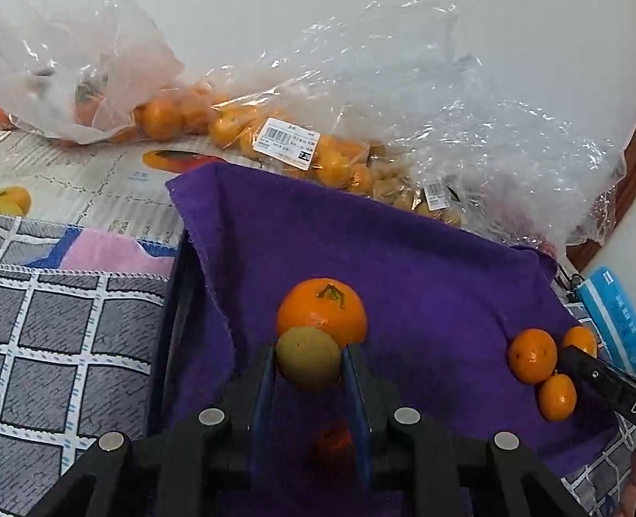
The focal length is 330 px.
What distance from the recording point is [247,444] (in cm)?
6.8

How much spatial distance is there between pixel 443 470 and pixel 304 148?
27.9 cm

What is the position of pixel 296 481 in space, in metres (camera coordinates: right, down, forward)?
(-0.008, 0.091, 0.114)

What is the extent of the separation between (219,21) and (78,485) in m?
0.393

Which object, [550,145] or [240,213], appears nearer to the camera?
[240,213]

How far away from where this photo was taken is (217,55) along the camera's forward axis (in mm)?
306

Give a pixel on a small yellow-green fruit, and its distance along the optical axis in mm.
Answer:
(307,357), 110 mm

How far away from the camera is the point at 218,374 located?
0.419 feet

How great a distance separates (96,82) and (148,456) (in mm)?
226

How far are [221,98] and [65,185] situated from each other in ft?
0.578

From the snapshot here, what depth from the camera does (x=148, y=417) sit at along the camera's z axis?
8.7 centimetres

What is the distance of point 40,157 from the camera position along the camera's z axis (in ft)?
0.640

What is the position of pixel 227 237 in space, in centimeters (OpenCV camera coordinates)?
(-5.1, -1.2, 18.2)

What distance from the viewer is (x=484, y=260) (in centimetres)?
28.5

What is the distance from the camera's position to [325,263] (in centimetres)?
22.2

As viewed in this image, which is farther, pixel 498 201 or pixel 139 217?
pixel 498 201

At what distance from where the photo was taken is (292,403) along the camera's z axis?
141 mm

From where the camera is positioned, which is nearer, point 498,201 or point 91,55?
point 91,55
